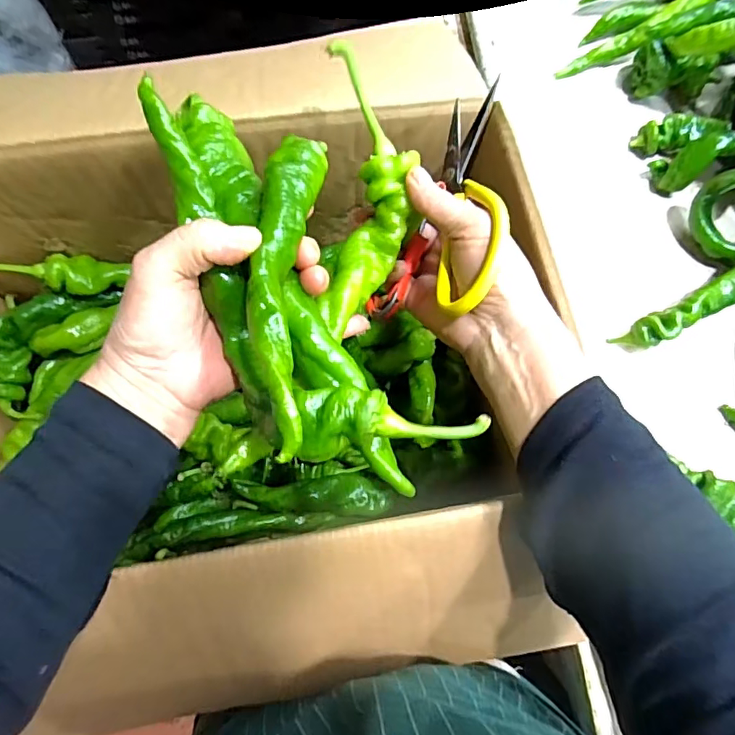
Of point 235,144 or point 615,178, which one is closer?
point 235,144

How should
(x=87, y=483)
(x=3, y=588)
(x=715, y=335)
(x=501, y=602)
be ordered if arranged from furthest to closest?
(x=715, y=335), (x=501, y=602), (x=87, y=483), (x=3, y=588)

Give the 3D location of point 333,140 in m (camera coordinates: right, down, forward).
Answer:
(-0.027, -0.178, 0.399)

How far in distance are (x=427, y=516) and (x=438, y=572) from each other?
40 mm

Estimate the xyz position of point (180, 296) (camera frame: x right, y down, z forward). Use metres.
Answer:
(-0.092, -0.035, 0.250)

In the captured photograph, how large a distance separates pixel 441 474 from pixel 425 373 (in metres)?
0.104

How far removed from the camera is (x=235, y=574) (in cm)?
29.0

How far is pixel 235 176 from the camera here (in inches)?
11.65

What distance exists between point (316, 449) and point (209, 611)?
0.150m

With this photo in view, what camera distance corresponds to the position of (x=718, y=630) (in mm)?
218

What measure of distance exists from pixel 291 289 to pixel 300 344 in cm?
3.0

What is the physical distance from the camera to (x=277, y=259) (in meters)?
0.248

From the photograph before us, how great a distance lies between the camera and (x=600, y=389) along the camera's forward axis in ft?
0.908

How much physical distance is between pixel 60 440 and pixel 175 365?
0.062m

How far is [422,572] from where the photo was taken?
30.8 centimetres

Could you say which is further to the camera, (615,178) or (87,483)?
(615,178)

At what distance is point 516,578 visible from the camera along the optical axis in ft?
1.055

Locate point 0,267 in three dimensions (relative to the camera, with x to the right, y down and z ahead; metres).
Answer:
(-0.353, -0.097, 0.489)

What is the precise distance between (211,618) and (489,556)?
17.3 centimetres

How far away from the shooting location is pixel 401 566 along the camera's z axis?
0.302 meters

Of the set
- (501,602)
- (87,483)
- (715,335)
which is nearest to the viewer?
(87,483)

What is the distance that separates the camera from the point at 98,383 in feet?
0.820

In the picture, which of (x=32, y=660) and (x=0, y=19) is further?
(x=0, y=19)
